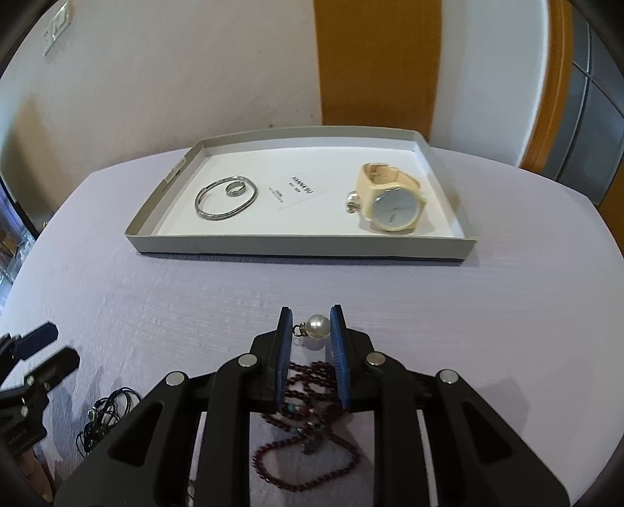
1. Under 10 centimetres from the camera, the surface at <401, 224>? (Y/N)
N
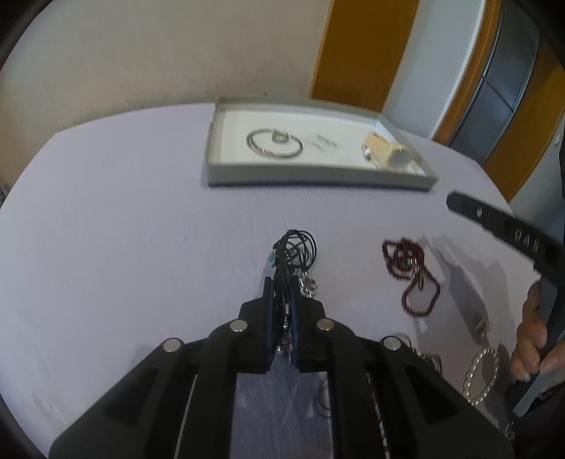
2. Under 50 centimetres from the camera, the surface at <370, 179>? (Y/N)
Y
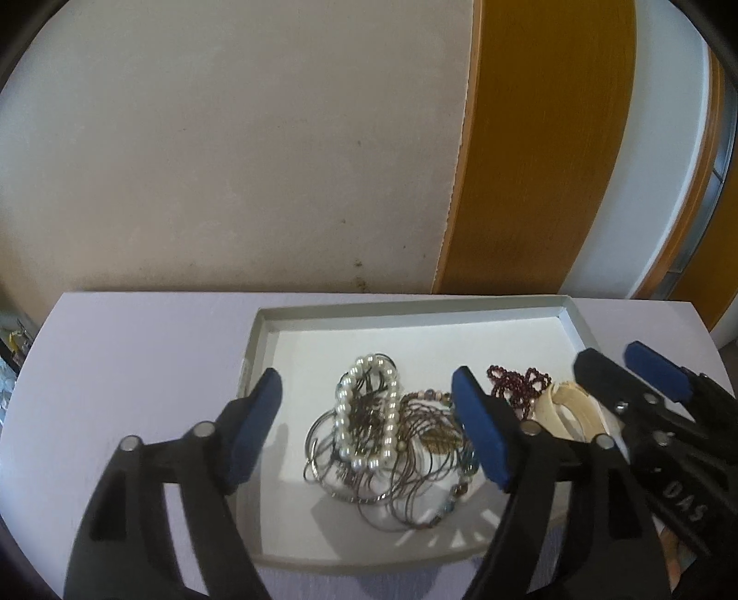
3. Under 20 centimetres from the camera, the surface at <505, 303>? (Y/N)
N
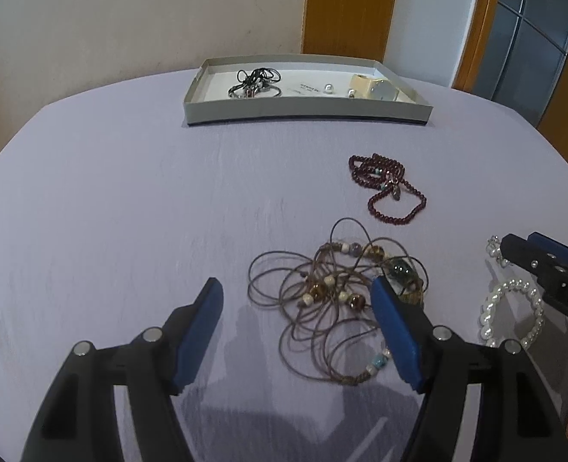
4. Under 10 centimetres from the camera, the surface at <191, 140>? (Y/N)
N
